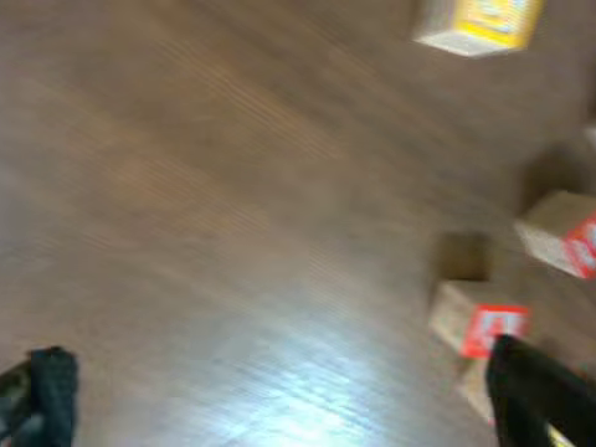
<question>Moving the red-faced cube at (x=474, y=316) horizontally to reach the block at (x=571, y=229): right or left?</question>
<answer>right</answer>
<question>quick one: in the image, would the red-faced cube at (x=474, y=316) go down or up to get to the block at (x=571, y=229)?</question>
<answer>up</answer>
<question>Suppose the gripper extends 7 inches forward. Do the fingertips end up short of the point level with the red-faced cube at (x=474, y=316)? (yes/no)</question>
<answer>no</answer>
